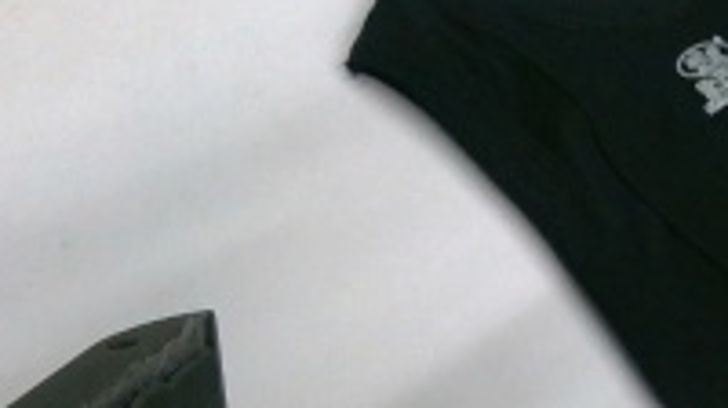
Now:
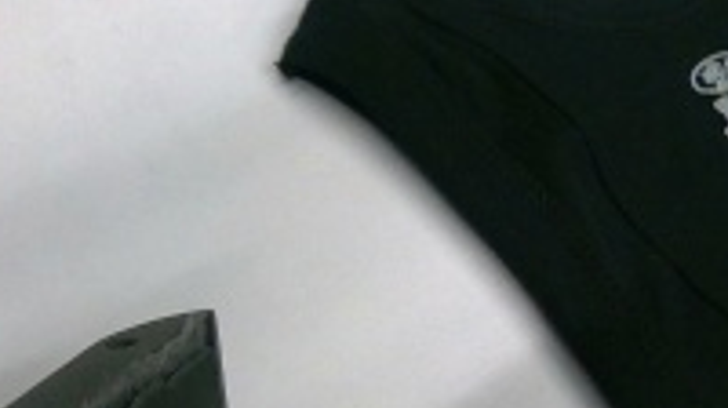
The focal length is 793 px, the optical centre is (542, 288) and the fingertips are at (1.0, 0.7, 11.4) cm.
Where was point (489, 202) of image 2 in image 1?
[513, 168]
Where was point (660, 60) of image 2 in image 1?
[651, 50]
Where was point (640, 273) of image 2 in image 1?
[633, 222]
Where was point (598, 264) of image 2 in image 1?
[599, 214]
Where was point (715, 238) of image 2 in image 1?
[694, 194]
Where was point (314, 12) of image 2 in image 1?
[373, 22]
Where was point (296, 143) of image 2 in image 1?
[359, 128]
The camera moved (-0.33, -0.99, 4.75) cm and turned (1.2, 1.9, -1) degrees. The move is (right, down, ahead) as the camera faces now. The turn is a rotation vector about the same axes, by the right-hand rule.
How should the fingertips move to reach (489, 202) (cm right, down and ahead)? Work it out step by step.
In image 1: (513, 168)
Lens distortion: small
Corrected for the turn = (513, 168) rotated by (-1.2, -1.9, 1) degrees = (489, 184)
Shift in y = 184 - 202 = -18 px
Pixels from centre = 184 - 288 = -104 px
Depth = (focal length × move down - pixels from centre × move ahead) / shift = (793 × (-0.99) - (-104) × 4.75) / (-18) = (-785.07 - (-494)) / (-18) = -291.07 / (-18) = 16.2 cm
Right of the camera = (x - centre x) × depth / focal length = (489 - 542) × 16.2 / 793 = -1.1 cm
Down from the camera = (y - centre y) × depth / focal length = (202 - 288) × 16.2 / 793 = -1.8 cm
From the fingertips = (right, down, depth) - fingertips = (-1.1, -1.8, 16.2) - (1.0, 0.7, 11.4) = (-2.1, -2.5, 4.8) cm
If I closed now, would that point be between the fingertips? no
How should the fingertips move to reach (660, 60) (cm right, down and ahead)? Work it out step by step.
In image 1: (651, 50)
Lens distortion: small
Corrected for the turn = (651, 50) rotated by (-1.2, -1.9, 1) degrees = (628, 71)
Shift in x = 628 - 660 = -32 px
Pixels from centre = 628 - 542 = 86 px
Depth = (focal length × move right - pixels from centre × move ahead) / shift = (793 × (-0.33) - 86 × 4.75) / (-32) = (-261.69 - 408.5) / (-32) = -670.19 / (-32) = 20.9 cm
Right of the camera = (x - centre x) × depth / focal length = (660 - 542) × 20.9 / 793 = 3.1 cm
Down from the camera = (y - centre y) × depth / focal length = (60 - 288) × 20.9 / 793 = -6.0 cm
From the fingertips = (right, down, depth) - fingertips = (3.1, -6.0, 20.9) - (1.0, 0.7, 11.4) = (2.1, -6.7, 9.5) cm
If I closed now, would that point be between the fingertips? no
